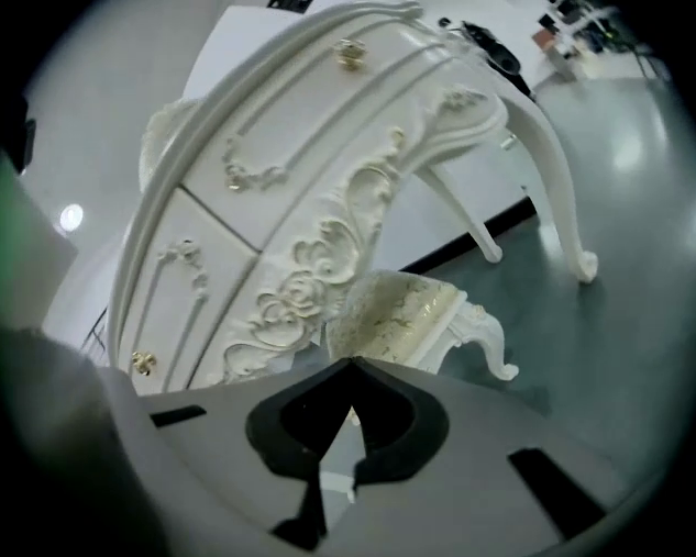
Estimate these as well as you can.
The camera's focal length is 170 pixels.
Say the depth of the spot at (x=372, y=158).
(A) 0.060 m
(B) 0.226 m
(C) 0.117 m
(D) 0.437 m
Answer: C
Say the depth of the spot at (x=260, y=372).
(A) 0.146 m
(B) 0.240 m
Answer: A
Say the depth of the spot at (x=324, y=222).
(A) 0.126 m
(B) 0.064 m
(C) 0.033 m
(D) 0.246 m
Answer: A
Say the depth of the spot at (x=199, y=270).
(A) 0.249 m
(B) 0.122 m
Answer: B
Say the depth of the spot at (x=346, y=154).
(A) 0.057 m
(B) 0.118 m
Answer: B
